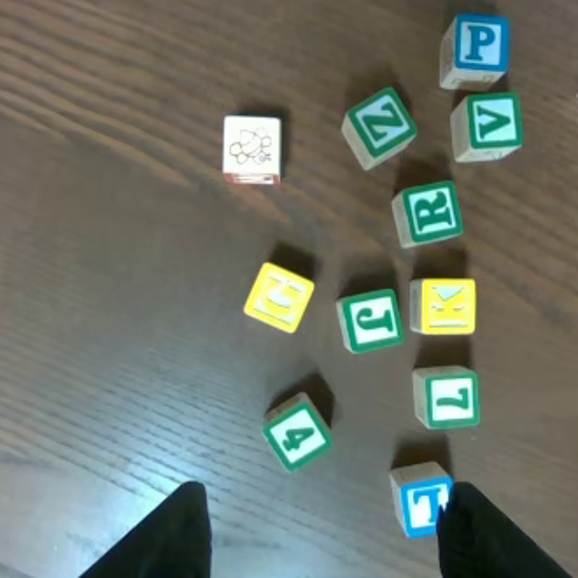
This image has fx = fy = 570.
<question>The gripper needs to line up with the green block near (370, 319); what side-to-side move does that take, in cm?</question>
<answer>2.7 cm to the right</answer>
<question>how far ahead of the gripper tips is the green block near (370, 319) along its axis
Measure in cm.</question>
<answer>20.6 cm</answer>
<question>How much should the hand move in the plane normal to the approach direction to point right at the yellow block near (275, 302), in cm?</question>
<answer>2.4 cm to the left, then 5.7 cm down</answer>
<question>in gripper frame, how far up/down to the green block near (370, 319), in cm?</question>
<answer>6.7 cm down</answer>
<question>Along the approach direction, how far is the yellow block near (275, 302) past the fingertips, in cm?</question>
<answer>20.7 cm</answer>
